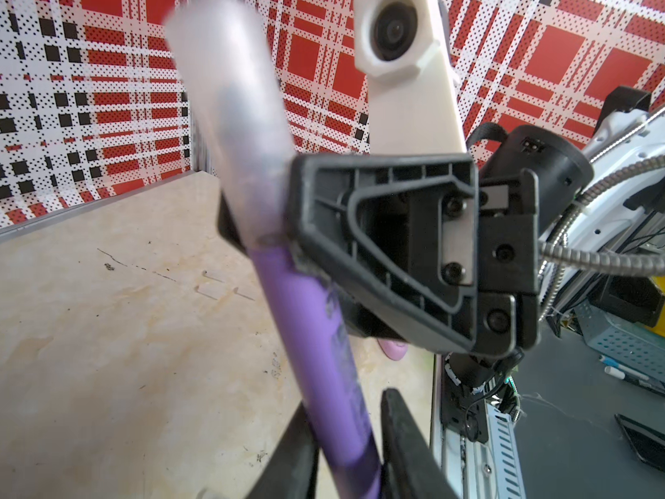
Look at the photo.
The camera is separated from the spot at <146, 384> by 0.354 m.
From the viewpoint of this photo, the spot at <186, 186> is 0.716 m away.
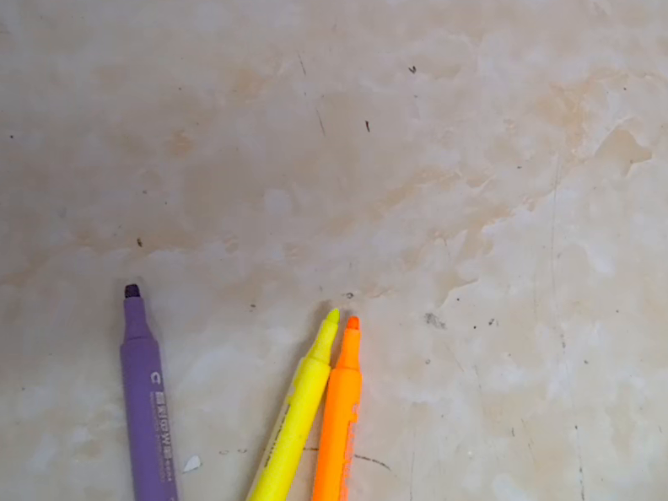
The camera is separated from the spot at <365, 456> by 0.271 m.
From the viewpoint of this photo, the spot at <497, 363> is 0.287 m away.
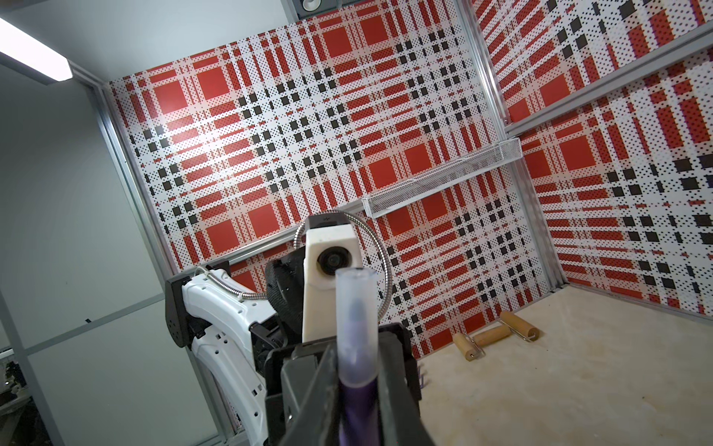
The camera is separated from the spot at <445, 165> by 0.691 m.
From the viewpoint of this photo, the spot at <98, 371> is 0.643 m away.
